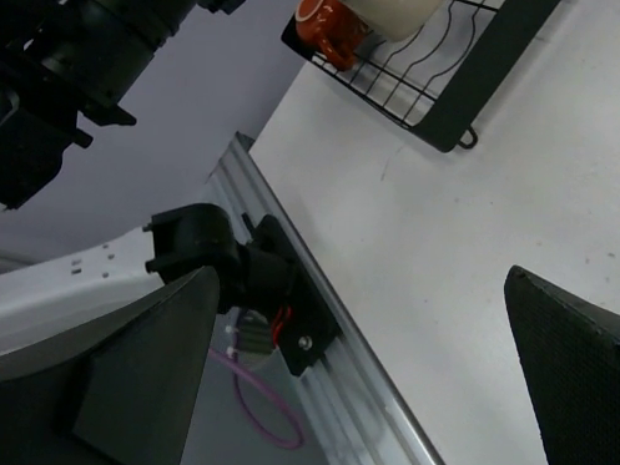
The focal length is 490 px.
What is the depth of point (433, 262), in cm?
41.1
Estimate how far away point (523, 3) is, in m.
0.362
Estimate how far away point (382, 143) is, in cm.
50.3
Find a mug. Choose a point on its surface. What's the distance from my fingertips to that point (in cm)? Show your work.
Where the fingertips would meet: at (358, 271), depth ≈ 14.9 cm
Mug: at (329, 29), depth ≈ 51.4 cm
Forward = object depth − fingertip depth = 51.4 − 14.9 = 36.5 cm
Right of the fingertips ≈ -3.3 cm
Down from the fingertips ≈ -21.0 cm
Straight-line distance = √(forward² + right² + down²) = √(36.5² + (-3.3)² + (-21.0)²) = 42.2 cm
